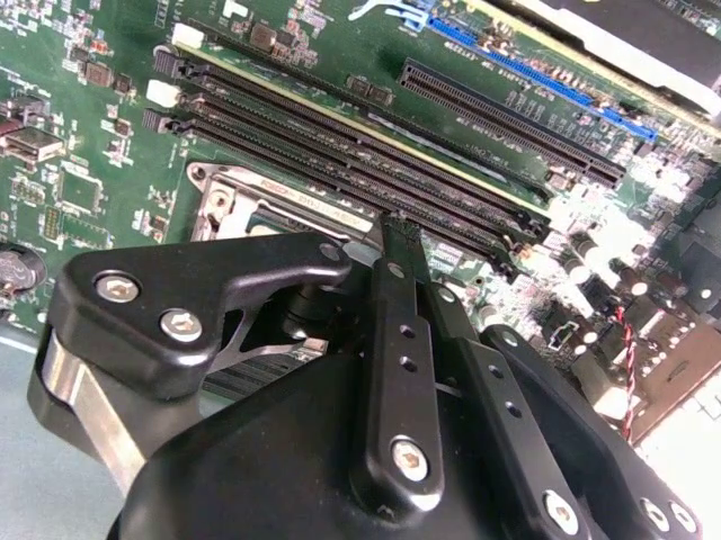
Can you tell how far the spot at (447, 357) is from the camera? (Unit: centimetres) Roughly is fine.
10
Can you tell how far the spot at (439, 465) is from the camera? (Unit: centimetres) Roughly is fine.
6
Can you tell how far the spot at (649, 51) is from the camera? (Unit: centimetres) Roughly is fine.
9
Can you tell how far the spot at (521, 428) is from the camera? (Unit: centimetres) Roughly is fine.
8
Can you tell how far the spot at (424, 298) is from the camera? (Unit: centimetres) Roughly is fine.
12
Can you tell how far the spot at (178, 357) is from the camera? (Unit: centimetres) Roughly is fine.
7
